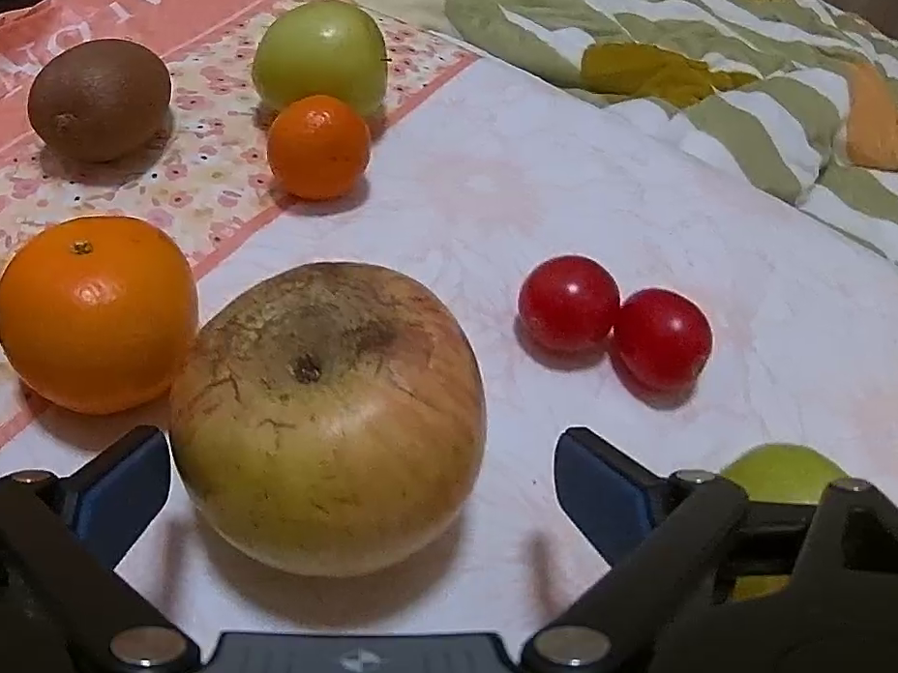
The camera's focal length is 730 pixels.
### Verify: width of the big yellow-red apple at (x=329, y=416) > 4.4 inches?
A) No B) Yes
A

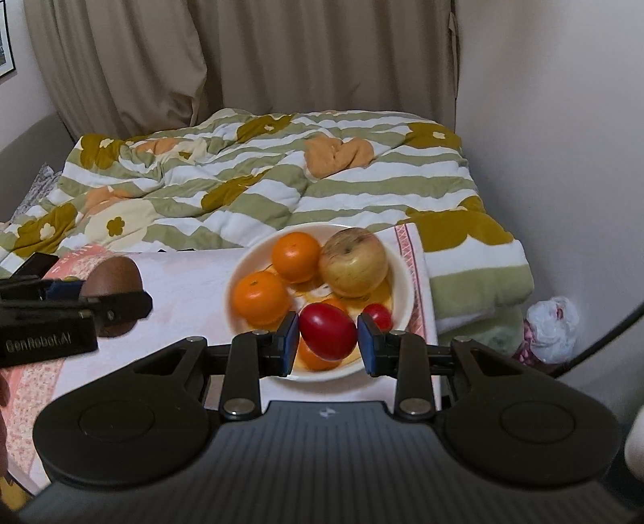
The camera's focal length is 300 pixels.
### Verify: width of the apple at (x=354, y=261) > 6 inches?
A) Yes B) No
B

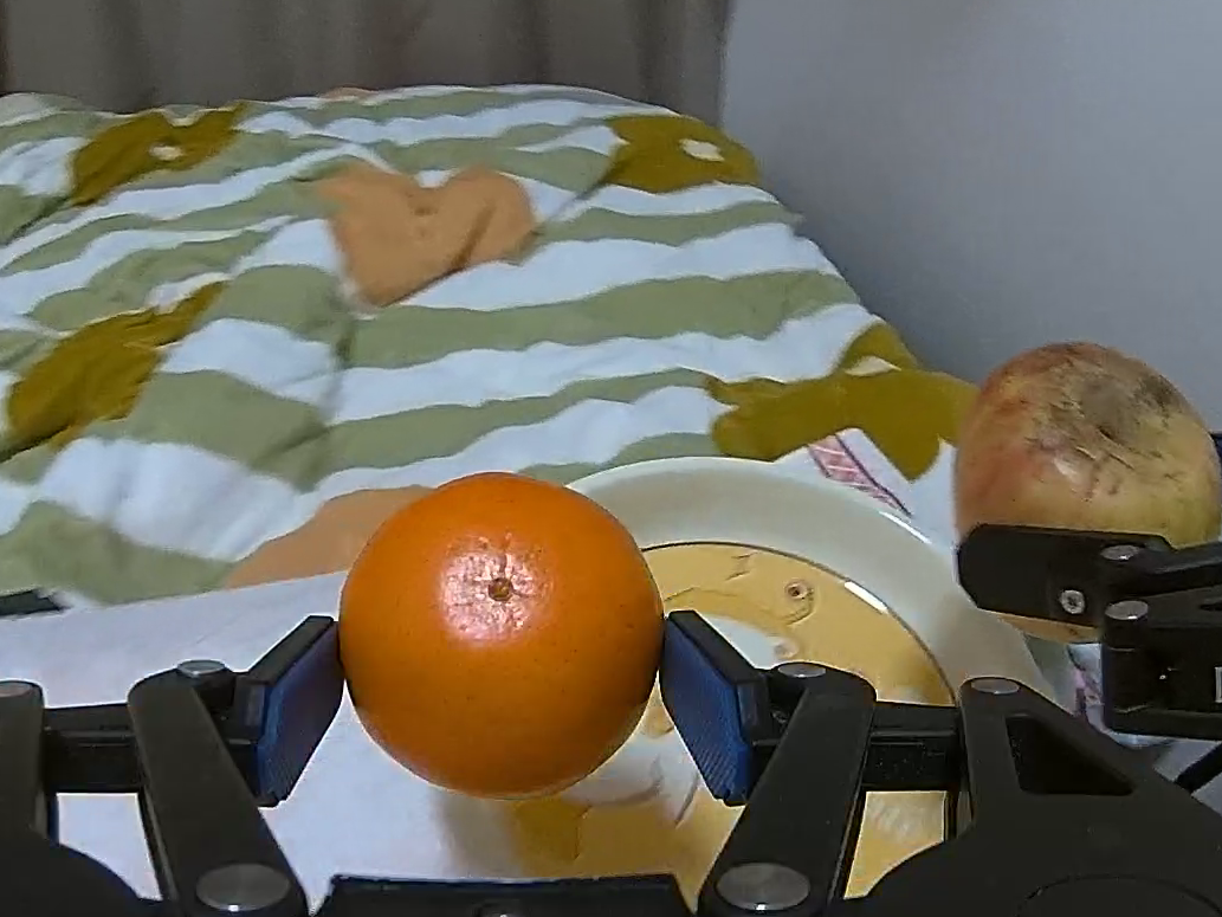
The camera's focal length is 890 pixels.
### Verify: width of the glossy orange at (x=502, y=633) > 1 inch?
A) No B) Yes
B

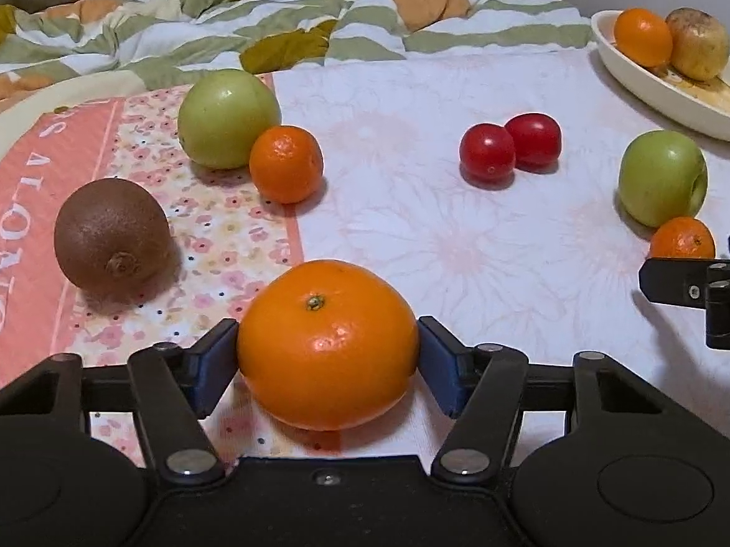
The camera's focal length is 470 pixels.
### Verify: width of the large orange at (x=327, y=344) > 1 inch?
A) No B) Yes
B

